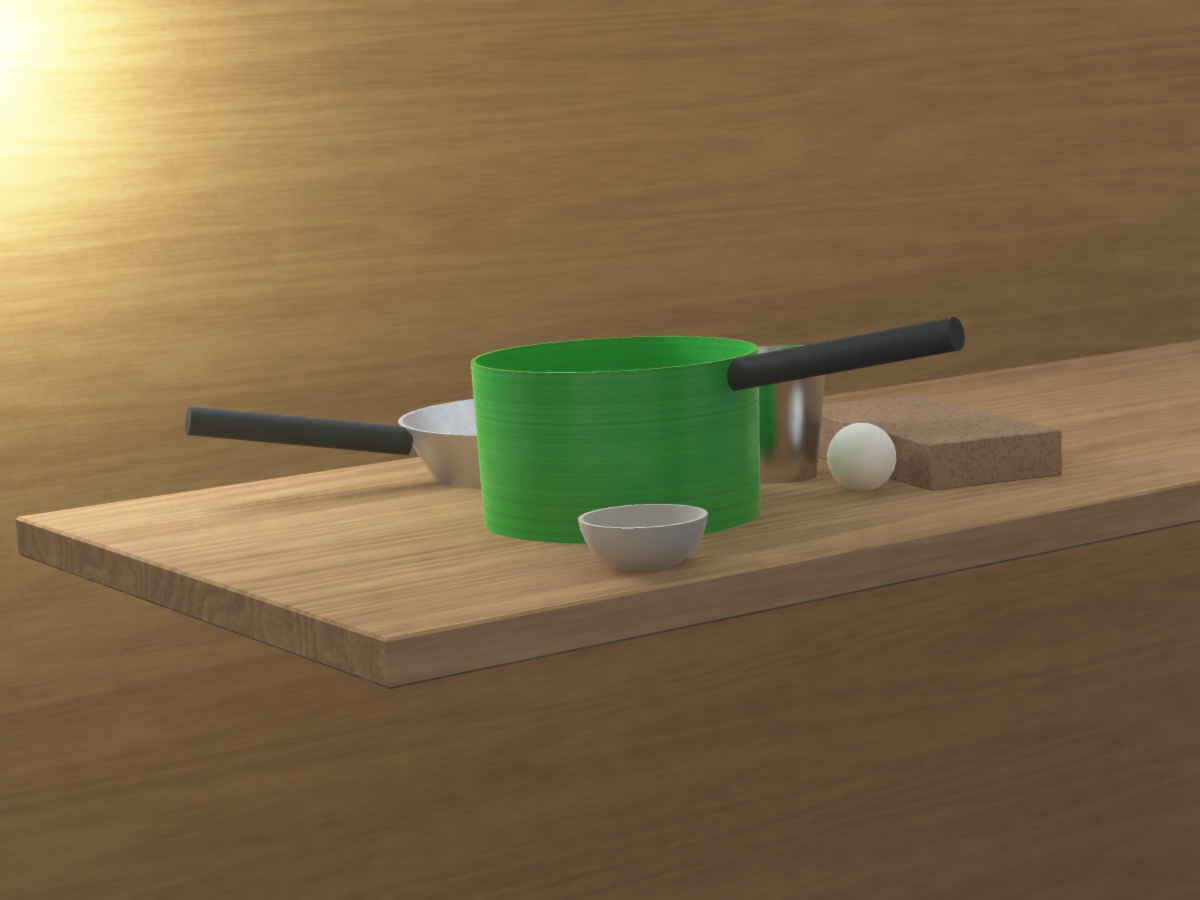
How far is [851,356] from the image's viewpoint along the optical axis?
1.628 m

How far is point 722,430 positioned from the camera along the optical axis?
1687 mm

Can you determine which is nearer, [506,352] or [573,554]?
[573,554]

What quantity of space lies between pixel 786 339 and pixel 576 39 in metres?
0.389

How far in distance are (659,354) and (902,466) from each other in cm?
19.6

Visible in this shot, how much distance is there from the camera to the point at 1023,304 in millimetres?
2725

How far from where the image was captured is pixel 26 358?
2093 mm

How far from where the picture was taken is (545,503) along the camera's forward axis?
168.1 centimetres

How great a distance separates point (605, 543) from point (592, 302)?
872mm

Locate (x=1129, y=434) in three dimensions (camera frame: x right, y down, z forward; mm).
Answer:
(423, -12, 2012)

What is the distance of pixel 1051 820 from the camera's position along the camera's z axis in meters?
2.829

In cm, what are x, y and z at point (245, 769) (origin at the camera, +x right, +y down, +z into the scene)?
(-31.6, 28.5, 224.7)

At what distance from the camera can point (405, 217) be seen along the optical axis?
89.86 inches

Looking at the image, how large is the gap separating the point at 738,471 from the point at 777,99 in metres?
0.885

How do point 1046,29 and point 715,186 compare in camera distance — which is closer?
point 715,186

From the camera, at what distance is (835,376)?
2586 mm

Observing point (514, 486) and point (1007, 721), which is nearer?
point (514, 486)

